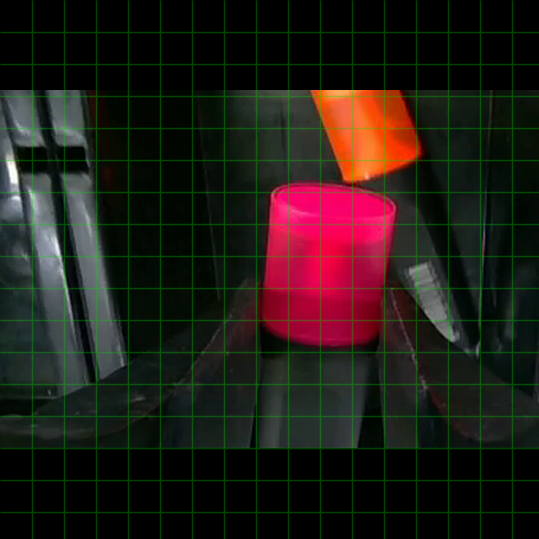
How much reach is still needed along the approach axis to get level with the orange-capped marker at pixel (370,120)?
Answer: About 6.4 centimetres.
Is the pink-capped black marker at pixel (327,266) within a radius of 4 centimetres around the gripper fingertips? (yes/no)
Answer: Yes.
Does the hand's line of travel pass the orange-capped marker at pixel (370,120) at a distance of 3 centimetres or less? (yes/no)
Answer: Yes.
